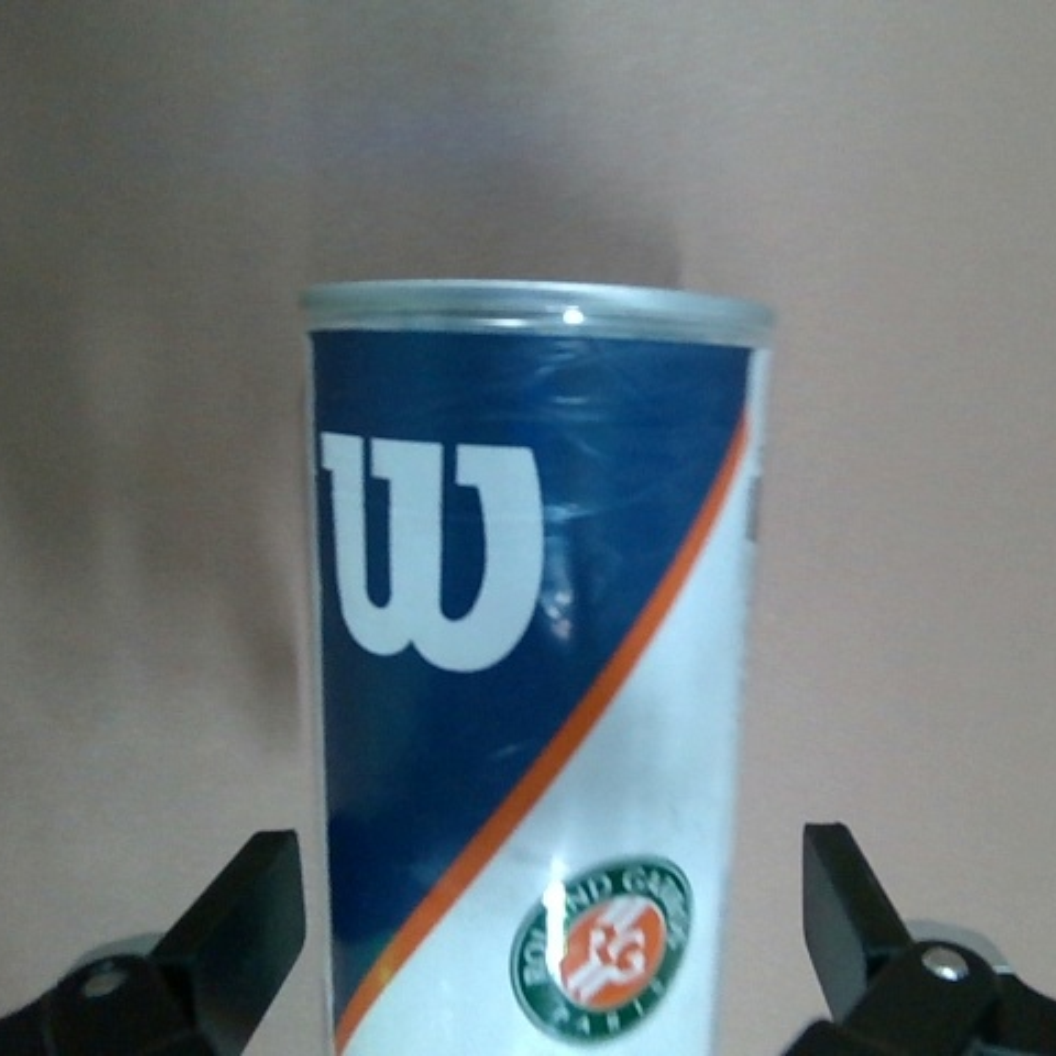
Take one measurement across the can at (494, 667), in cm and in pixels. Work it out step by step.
Physical size ≈ 6.5 cm
Opposite edges: (320, 667), (742, 667)
Apparent size = 742 - 320 = 422 px
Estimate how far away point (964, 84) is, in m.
0.19
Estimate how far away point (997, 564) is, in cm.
21.1
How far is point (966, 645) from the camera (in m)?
0.21
